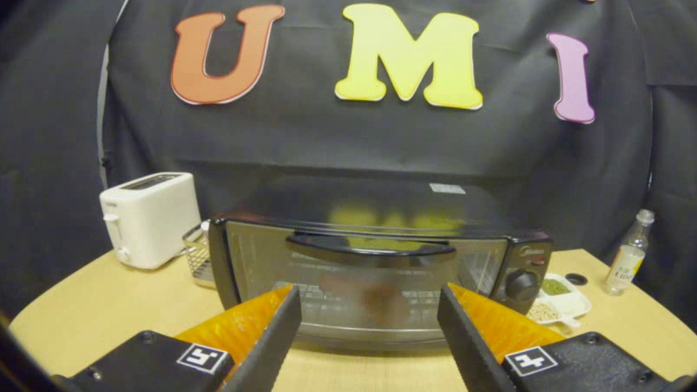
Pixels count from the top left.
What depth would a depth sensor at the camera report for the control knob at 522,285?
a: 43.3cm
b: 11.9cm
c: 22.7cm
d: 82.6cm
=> c
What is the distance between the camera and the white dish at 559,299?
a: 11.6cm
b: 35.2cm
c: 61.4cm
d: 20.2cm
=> b
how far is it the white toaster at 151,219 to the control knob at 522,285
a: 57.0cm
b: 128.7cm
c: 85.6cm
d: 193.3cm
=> a
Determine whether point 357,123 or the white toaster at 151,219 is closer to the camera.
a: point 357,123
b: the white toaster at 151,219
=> b
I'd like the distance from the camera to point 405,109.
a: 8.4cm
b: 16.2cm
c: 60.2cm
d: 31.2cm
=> c
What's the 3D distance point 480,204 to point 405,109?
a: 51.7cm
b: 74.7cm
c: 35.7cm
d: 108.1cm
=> c
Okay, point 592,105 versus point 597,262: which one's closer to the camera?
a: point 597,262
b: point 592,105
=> a
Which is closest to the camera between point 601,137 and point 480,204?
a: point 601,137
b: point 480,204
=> b
